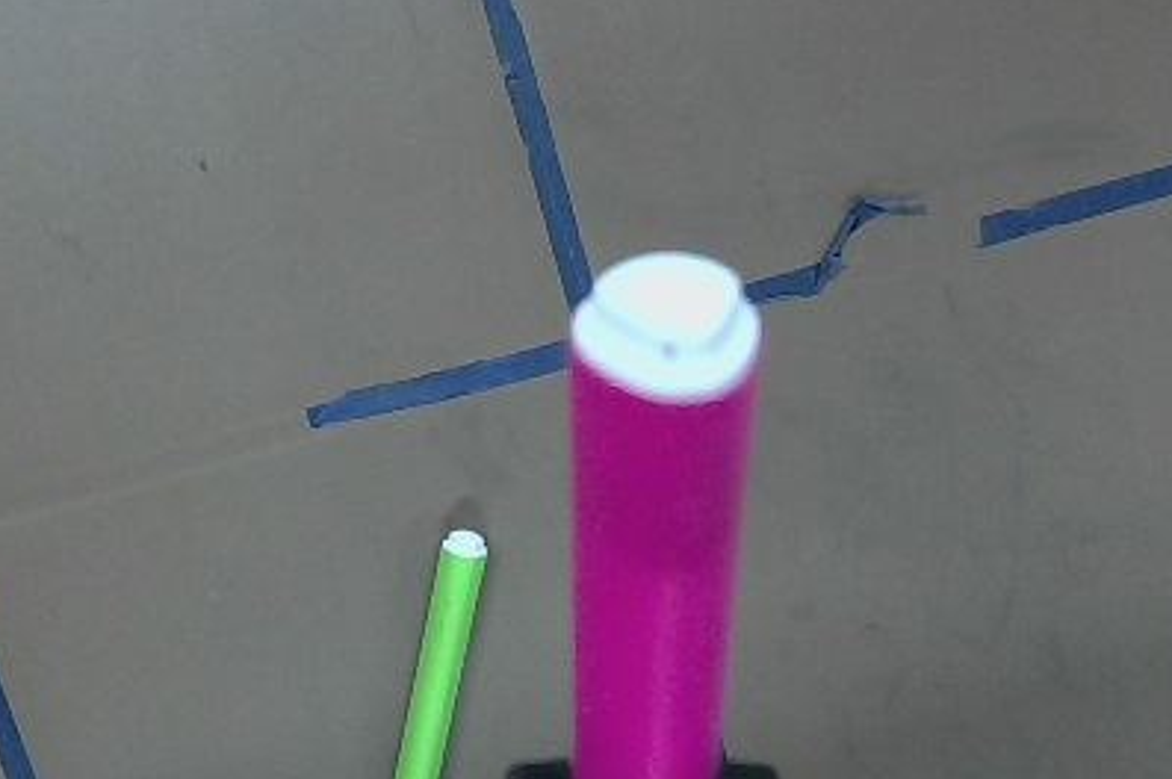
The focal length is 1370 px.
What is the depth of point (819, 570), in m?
0.479
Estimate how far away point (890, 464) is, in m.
0.473
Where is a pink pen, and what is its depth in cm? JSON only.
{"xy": [668, 329], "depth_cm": 11.2}
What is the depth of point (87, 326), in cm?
46.2
